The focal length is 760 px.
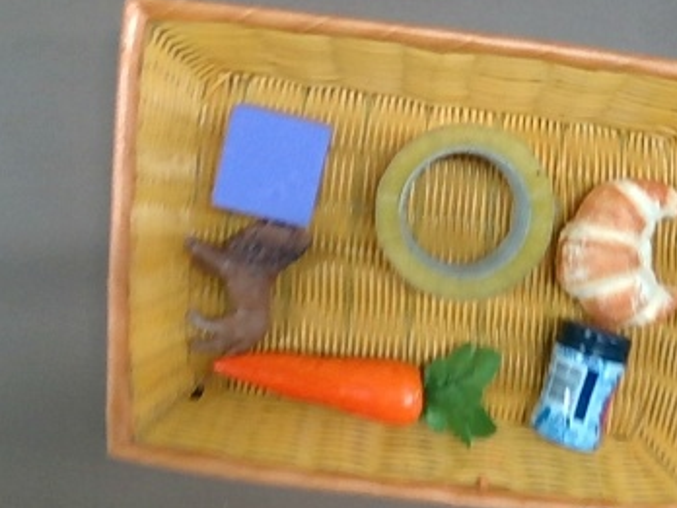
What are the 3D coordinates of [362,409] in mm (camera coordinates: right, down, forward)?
(17, 104, 503)

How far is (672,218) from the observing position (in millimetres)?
493

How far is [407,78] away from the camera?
0.476 m

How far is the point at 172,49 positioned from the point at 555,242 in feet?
0.914

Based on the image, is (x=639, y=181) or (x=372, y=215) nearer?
(x=639, y=181)

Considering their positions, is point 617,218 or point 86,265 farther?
point 86,265

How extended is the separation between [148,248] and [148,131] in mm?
72

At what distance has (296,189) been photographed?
45.1 cm

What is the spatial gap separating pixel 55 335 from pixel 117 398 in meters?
0.094

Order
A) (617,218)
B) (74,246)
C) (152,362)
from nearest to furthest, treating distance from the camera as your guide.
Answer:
(617,218) → (152,362) → (74,246)

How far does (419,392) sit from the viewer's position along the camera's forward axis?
0.499 metres

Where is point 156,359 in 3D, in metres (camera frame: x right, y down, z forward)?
(-0.117, 0.068, 0.500)

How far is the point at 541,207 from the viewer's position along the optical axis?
463 mm

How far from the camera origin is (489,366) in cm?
49.1

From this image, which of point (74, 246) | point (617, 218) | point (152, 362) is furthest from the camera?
point (74, 246)

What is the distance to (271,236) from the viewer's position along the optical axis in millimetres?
491

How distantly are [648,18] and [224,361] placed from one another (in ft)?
1.211

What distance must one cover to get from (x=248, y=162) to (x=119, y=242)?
0.090m

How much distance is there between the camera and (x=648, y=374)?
0.507m

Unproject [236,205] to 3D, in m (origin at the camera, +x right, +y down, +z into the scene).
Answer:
(-0.060, -0.029, 0.456)

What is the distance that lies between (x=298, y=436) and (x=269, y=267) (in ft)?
0.371

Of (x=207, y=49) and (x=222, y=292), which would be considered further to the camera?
(x=222, y=292)

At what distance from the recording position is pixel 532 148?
0.500 metres
